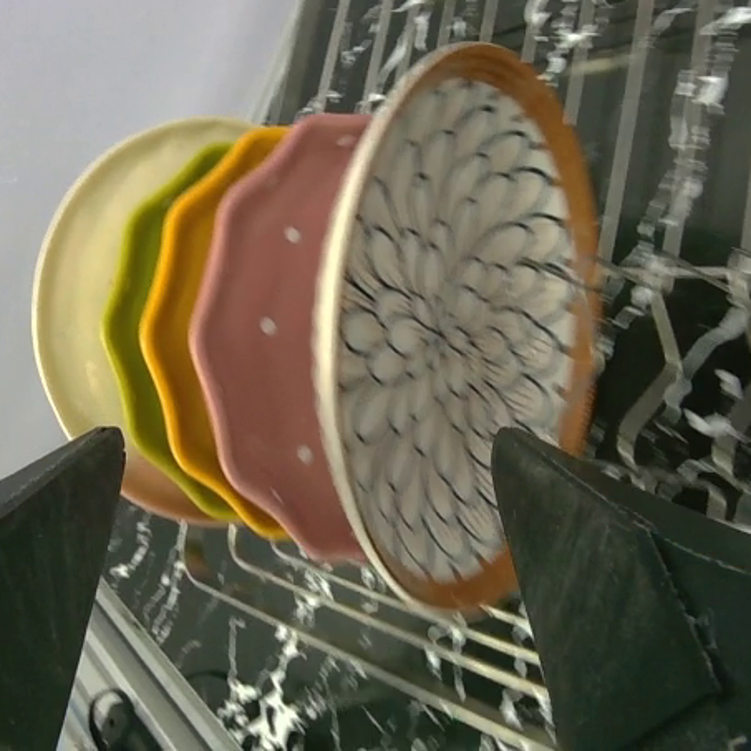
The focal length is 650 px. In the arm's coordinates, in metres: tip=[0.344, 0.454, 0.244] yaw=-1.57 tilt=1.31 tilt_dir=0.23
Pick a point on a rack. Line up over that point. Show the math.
Rack: pixel (740, 451)
Going straight down, the gripper lands at: (609, 524)
Offset right in the image ≈ 0.060 m
Offset up in the image ≈ 0.026 m
Image right, in the arm's axes = (cos(yaw), sin(yaw)) = (cos(-1.57), sin(-1.57)) = (0.001, -1.000)
Image up, in the arm's axes = (-sin(yaw), cos(yaw)) = (1.000, 0.001)
Move = offset right × image right + offset up × image up = 0.060 × (0.001, -1.000) + 0.026 × (1.000, 0.001) = (0.026, -0.060) m
Target = tip + move = (0.344, 0.454) + (0.026, -0.060) = (0.370, 0.394) m
Length of the move = √(0.026² + (-0.060)²) = 0.065 m
Lined up to begin with (within 0.02 m)? 0.065 ≥ 0.02, so no
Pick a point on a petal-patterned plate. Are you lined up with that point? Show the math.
Petal-patterned plate: pixel (456, 310)
Going straight down, the gripper lands at: (609, 524)
Offset right in the image ≈ -0.016 m
Offset up in the image ≈ 0.079 m
Image right, in the arm's axes = (cos(yaw), sin(yaw)) = (cos(-1.57), sin(-1.57)) = (0.001, -1.000)
Image up, in the arm's axes = (-sin(yaw), cos(yaw)) = (1.000, 0.001)
Move = offset right × image right + offset up × image up = -0.016 × (0.001, -1.000) + 0.079 × (1.000, 0.001) = (0.079, 0.016) m
Target = tip + move = (0.344, 0.454) + (0.079, 0.016) = (0.423, 0.470) m
Length of the move = √(0.079² + 0.016²) = 0.081 m
Lined up (within 0.02 m)? 0.081 ≥ 0.02, so no
